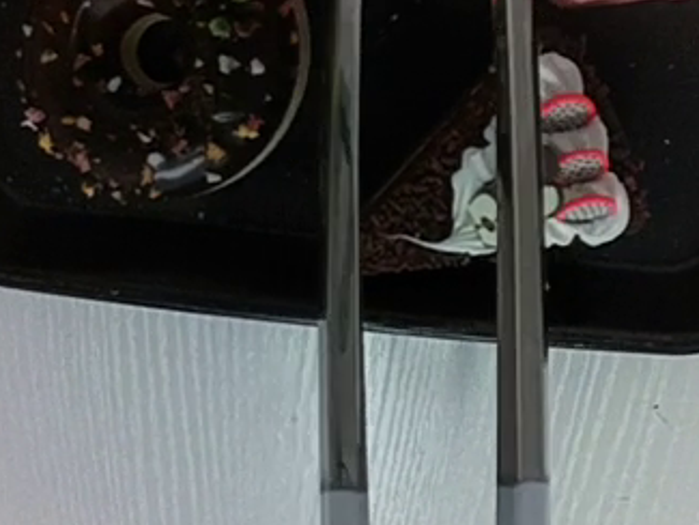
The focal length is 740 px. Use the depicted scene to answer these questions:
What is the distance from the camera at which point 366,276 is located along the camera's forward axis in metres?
0.168

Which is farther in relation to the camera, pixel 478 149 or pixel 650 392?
pixel 650 392

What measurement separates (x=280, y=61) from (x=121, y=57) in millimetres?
38

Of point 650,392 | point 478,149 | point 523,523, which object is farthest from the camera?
point 650,392

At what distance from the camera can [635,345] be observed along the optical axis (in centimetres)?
16.7

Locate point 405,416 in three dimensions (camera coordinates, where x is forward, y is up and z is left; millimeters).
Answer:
(203, -43, -15)

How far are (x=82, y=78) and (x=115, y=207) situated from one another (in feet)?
0.148

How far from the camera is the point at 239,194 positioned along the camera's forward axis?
0.612ft

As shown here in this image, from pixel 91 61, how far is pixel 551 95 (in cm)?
9.8

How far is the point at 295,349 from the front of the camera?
19.9 cm

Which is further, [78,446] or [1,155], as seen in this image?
[78,446]

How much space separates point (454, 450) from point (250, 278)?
0.079 m

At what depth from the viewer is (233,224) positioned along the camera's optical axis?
0.620ft

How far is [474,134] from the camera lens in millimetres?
148

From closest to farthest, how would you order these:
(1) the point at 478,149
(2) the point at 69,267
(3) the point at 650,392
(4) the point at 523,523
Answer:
(4) the point at 523,523
(1) the point at 478,149
(2) the point at 69,267
(3) the point at 650,392

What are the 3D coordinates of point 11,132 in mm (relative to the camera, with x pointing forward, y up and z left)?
(185, 34, 92)

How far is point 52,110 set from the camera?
15.2 cm

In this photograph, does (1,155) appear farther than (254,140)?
Yes

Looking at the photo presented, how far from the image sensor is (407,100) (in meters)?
0.177

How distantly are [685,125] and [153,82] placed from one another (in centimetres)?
13.1

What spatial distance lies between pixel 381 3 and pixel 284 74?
37 mm

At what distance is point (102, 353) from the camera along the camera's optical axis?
0.204m

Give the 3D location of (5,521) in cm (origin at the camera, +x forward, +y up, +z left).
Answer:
(22.7, -8.8, 12.0)
